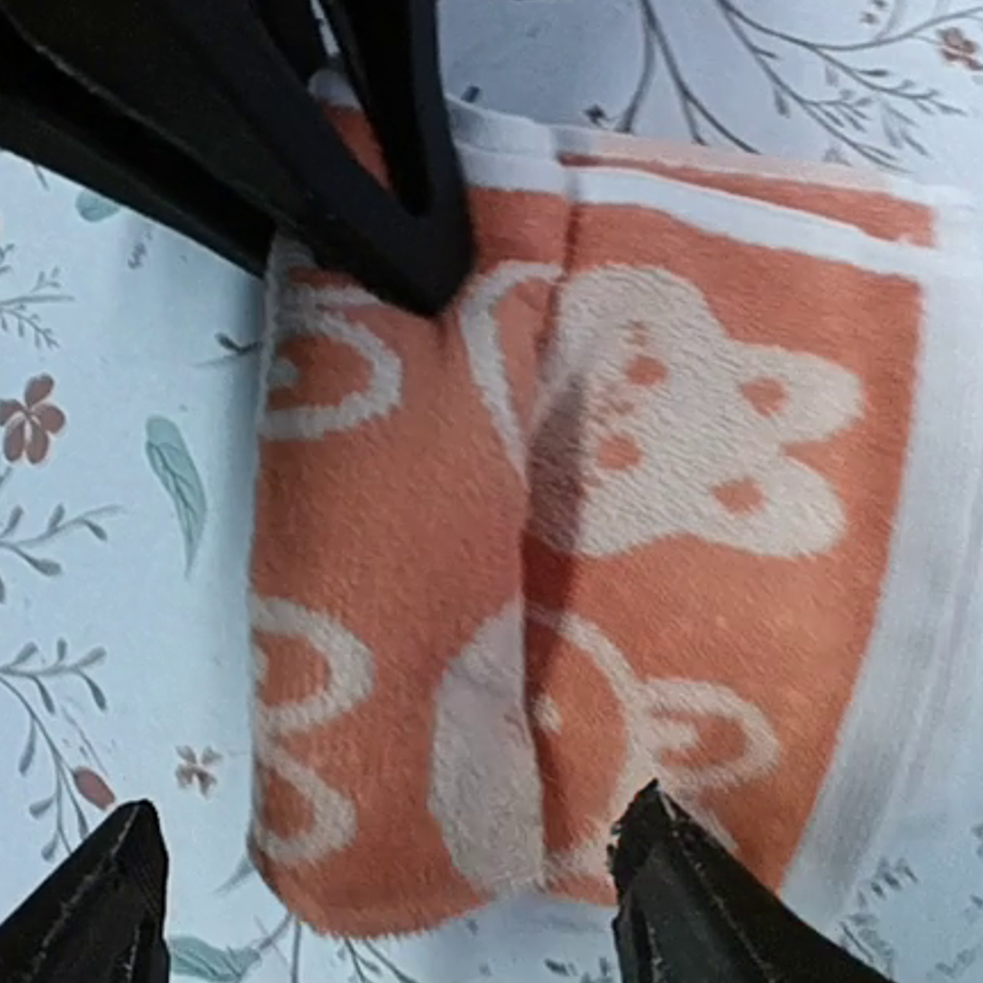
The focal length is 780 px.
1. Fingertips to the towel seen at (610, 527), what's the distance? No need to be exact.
That's about 6cm.
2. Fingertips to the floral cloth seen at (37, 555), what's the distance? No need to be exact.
That's about 10cm.
